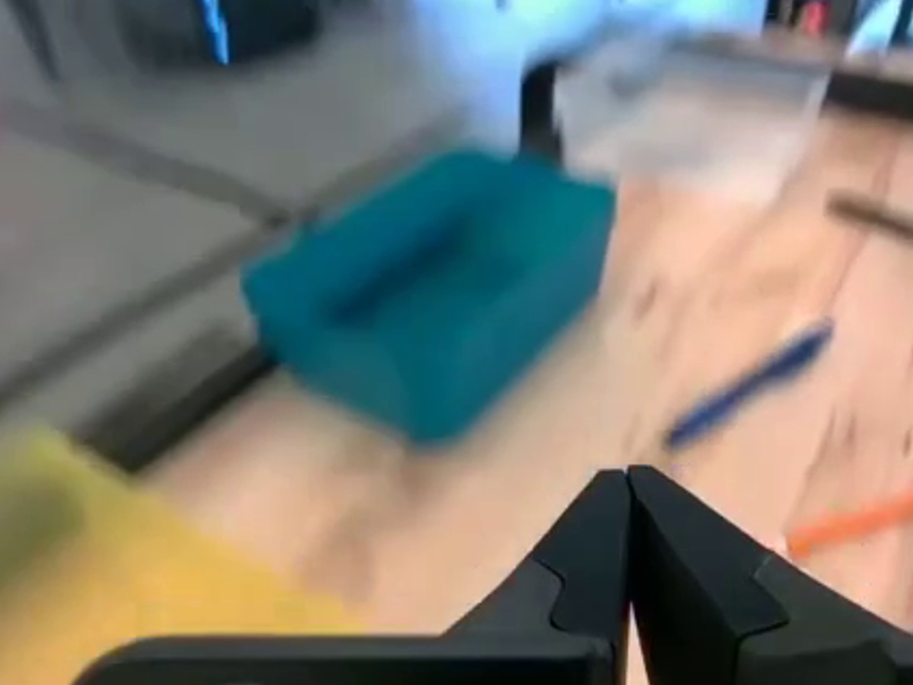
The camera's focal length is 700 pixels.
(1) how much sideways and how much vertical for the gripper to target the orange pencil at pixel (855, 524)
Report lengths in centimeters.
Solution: 11.8 cm right, 10.8 cm down
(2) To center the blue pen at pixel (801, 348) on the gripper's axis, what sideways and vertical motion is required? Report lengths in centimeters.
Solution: 12.4 cm right, 6.2 cm down
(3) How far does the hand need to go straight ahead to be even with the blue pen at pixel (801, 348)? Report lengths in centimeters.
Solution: 27.3 cm
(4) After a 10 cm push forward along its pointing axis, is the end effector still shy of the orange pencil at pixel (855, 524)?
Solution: yes
